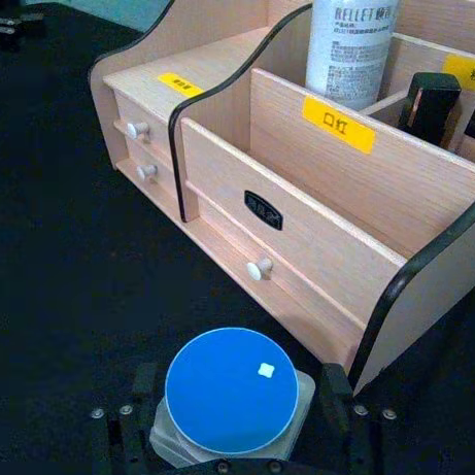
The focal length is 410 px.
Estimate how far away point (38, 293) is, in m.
0.272
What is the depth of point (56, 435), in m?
0.208
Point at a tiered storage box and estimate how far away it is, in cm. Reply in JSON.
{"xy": [306, 237], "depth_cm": 19.7}
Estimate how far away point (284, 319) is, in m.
0.243
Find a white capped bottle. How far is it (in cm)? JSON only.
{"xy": [352, 46], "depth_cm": 21.1}
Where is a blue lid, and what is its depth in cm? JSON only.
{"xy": [233, 389], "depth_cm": 15.9}
